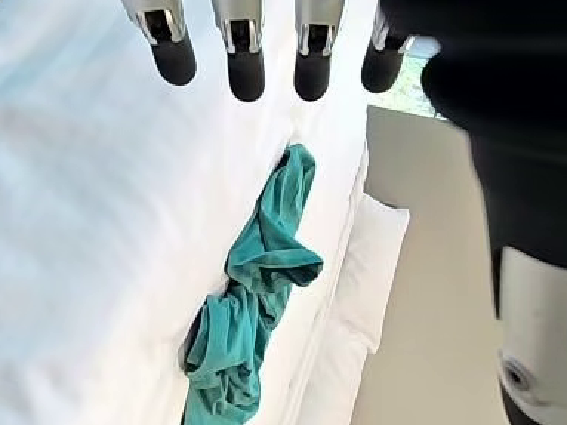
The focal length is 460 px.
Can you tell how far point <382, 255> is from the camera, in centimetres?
about 122.5 centimetres
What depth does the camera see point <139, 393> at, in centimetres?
about 39.6 centimetres
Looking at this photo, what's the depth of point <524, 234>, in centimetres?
about 6.8 centimetres
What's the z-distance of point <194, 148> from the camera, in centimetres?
about 40.3 centimetres
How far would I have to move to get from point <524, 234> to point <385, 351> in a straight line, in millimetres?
about 1225 millimetres
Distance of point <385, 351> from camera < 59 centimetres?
nope
